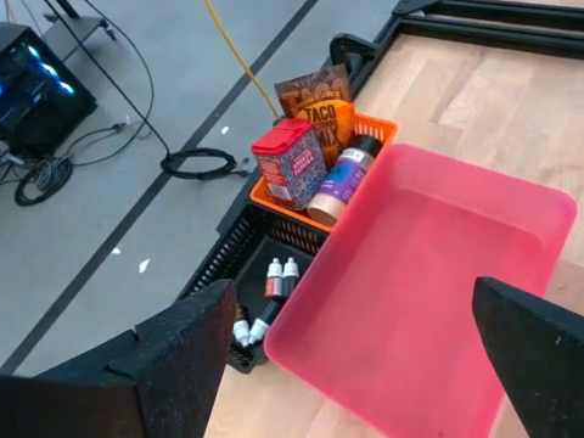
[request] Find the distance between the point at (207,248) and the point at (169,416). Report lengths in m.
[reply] 1.50 metres
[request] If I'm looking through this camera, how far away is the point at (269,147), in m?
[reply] 0.41 metres
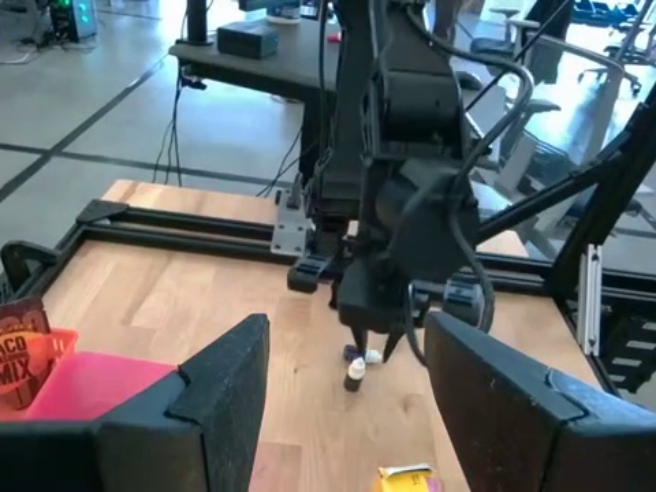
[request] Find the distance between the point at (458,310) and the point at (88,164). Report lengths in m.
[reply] 2.54 metres
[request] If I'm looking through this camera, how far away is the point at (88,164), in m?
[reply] 2.40 metres
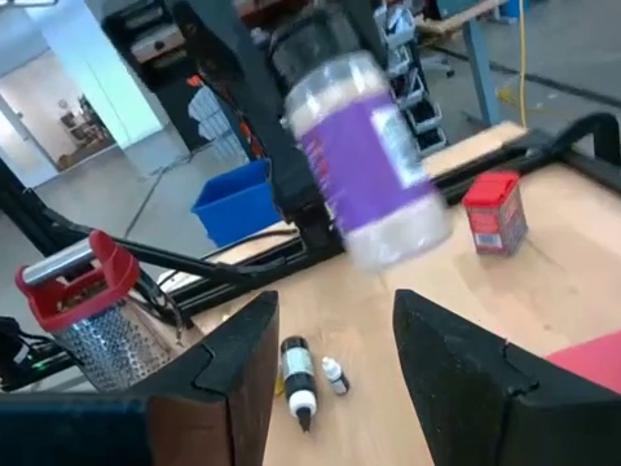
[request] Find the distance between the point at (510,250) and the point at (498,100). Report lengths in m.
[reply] 2.74 metres
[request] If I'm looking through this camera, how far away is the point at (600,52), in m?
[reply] 2.82 metres
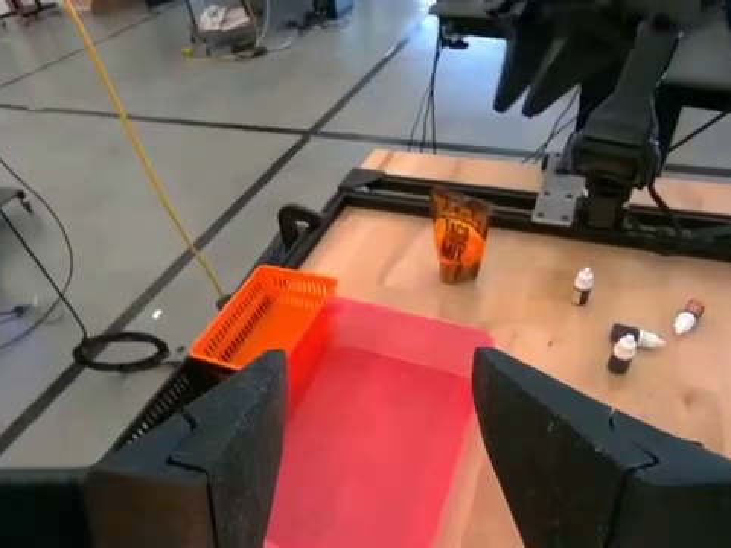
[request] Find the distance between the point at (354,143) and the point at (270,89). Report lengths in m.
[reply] 1.15 metres
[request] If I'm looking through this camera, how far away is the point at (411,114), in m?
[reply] 2.91 metres
